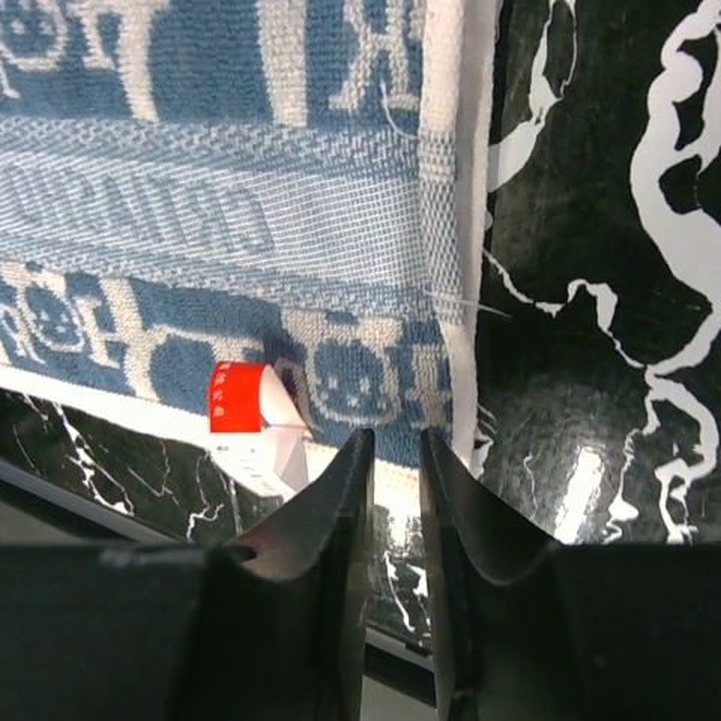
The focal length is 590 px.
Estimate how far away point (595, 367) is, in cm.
13.2
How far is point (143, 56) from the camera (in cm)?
12.7
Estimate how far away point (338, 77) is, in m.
0.113
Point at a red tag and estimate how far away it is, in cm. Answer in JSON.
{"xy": [235, 382], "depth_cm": 14.1}
